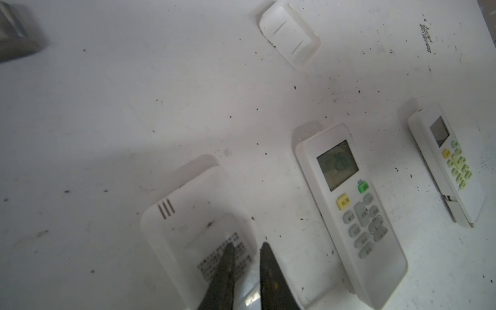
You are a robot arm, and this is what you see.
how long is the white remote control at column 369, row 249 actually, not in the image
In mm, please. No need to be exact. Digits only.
131
